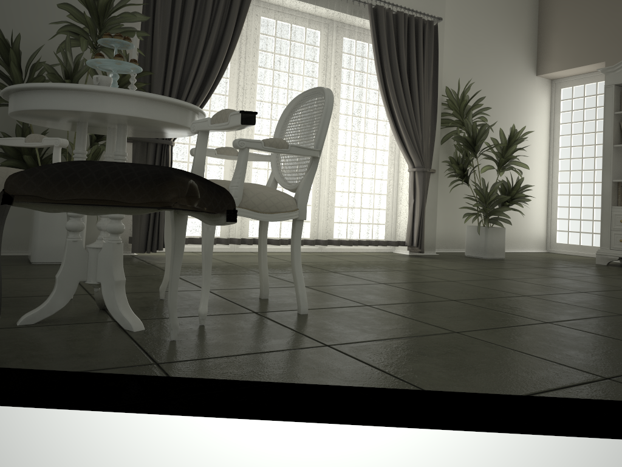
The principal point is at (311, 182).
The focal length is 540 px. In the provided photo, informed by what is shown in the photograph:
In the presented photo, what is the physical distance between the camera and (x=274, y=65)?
5.08 m

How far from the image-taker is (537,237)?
25.0ft

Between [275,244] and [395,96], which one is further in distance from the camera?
[395,96]

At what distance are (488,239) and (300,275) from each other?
4124 mm

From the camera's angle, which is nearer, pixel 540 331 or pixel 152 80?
pixel 540 331

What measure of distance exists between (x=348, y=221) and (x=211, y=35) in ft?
7.36

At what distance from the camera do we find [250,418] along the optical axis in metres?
1.44

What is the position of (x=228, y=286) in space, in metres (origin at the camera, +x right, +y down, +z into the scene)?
(-0.47, 0.59, 3.05)

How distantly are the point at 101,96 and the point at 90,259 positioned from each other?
0.64 metres

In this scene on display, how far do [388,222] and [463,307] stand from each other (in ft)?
9.81

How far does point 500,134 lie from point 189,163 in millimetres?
3727

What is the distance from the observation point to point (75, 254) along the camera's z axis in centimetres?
200

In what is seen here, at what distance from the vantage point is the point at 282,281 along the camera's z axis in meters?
3.33

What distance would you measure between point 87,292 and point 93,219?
1.81m

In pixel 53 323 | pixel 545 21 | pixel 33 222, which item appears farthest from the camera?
pixel 545 21

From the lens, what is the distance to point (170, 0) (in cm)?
439

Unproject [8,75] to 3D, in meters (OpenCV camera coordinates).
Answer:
(-2.14, -0.76, 3.79)

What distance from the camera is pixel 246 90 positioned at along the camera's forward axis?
4.97 m

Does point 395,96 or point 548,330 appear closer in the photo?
point 548,330

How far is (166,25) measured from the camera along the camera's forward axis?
14.4ft

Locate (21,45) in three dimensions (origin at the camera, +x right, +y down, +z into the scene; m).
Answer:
(-2.19, -1.03, 4.06)

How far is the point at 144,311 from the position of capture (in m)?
2.26

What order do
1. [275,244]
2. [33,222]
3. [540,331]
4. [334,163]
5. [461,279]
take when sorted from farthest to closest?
[334,163], [275,244], [461,279], [33,222], [540,331]
